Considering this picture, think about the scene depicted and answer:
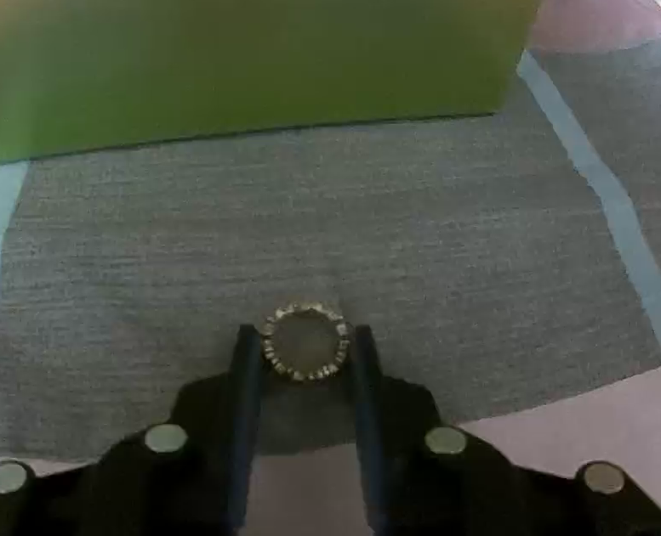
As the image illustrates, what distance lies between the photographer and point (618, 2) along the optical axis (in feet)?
0.749

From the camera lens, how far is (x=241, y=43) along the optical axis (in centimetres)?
13.4

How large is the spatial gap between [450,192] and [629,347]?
7.5cm

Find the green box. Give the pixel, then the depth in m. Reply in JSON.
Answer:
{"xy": [149, 61], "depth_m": 0.131}

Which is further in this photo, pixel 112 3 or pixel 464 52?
pixel 464 52

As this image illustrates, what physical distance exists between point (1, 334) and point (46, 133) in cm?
6.5

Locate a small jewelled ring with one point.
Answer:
[305, 337]

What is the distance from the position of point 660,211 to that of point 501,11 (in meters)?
0.097

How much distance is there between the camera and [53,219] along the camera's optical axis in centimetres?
14.0

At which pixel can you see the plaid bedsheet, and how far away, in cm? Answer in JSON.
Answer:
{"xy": [471, 229], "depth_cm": 15.5}

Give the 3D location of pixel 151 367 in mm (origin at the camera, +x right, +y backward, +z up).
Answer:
(-43, -121, -25)

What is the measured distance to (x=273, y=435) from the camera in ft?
0.381

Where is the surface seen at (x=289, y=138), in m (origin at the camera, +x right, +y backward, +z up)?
(-0.013, -0.167, 0.042)

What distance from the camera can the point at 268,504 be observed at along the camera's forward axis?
10.7 centimetres

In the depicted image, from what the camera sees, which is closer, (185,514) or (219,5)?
(185,514)

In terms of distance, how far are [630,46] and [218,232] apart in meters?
0.229

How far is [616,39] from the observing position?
0.225m

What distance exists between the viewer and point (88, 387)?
4.54 inches

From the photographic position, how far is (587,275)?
0.494 feet
